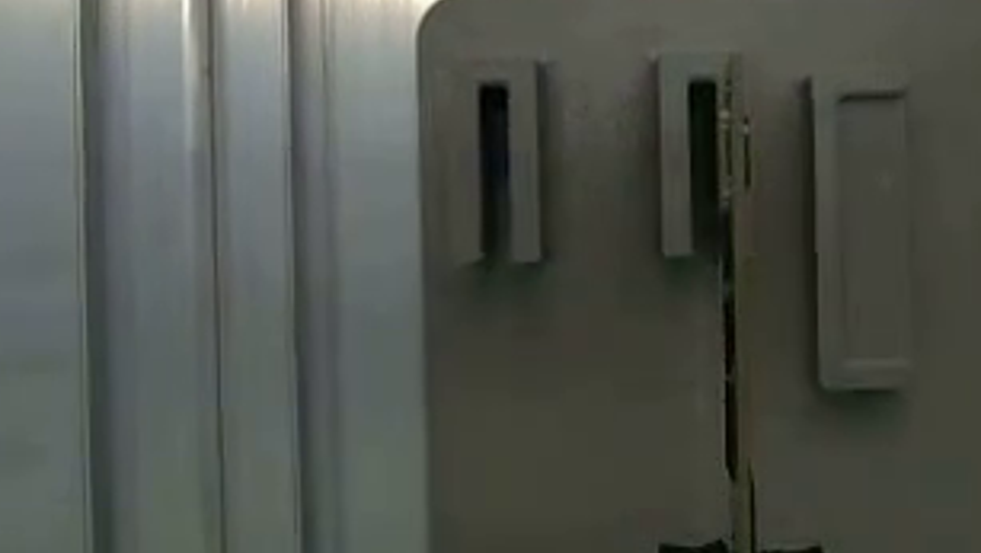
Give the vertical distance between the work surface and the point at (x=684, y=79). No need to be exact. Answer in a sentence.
Relative to the work surface, the height of the point at (x=684, y=79) is 1 inch.
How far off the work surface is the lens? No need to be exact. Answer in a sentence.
The camera is 10 inches above the work surface.
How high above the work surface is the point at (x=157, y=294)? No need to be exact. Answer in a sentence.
The point at (x=157, y=294) is 0 inches above the work surface.
